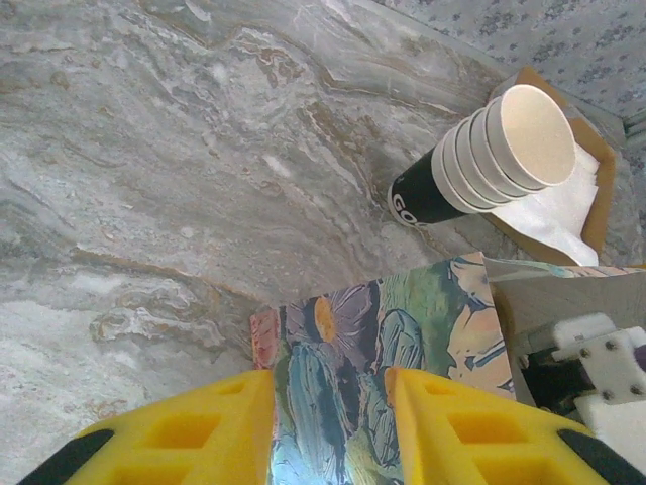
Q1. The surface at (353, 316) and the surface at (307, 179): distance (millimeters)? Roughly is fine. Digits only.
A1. 237

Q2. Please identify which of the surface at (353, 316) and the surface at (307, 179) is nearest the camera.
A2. surface at (353, 316)

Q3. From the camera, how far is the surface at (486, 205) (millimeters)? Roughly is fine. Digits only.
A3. 361

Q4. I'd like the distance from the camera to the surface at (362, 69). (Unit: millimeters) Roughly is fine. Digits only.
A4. 489

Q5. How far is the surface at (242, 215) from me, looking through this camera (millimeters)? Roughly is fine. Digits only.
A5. 381

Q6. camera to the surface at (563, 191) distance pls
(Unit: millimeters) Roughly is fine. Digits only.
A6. 561

